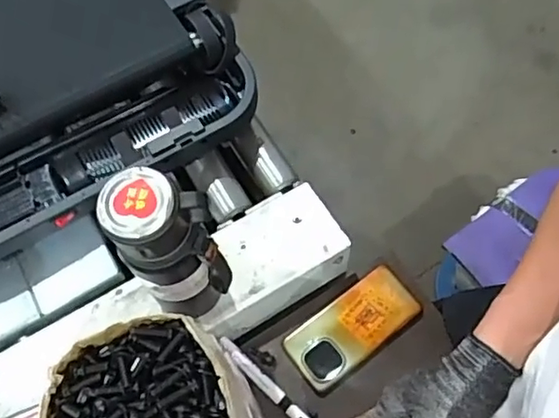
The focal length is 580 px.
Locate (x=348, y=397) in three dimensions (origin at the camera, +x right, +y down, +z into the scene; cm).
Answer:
(8.0, 21.9, 67.6)

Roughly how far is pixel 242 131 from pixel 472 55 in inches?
43.21

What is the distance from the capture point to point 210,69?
77.5 cm

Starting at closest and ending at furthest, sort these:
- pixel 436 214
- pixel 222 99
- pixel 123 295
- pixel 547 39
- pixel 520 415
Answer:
pixel 520 415 < pixel 123 295 < pixel 222 99 < pixel 436 214 < pixel 547 39

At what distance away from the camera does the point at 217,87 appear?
78.1cm

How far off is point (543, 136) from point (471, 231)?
646 millimetres

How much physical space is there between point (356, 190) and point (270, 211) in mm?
859

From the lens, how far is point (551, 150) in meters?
1.59

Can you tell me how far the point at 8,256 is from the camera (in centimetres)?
69.0

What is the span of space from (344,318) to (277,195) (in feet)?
0.56

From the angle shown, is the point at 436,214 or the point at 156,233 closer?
the point at 156,233

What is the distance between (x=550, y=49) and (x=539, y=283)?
1.53m

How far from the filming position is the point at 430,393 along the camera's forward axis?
0.47m

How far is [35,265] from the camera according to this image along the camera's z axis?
69.8cm

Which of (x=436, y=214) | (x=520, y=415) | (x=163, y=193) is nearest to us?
(x=163, y=193)

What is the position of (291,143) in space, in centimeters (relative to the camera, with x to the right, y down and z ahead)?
(3.3, -18.4, 161.6)

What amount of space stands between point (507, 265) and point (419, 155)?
0.53 metres

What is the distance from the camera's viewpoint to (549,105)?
1649 millimetres

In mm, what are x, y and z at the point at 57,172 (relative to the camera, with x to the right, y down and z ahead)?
(-271, -44, 717)

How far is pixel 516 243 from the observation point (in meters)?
1.13

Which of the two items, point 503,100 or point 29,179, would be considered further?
point 503,100

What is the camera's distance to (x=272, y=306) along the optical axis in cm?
72.2

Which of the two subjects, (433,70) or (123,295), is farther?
(433,70)
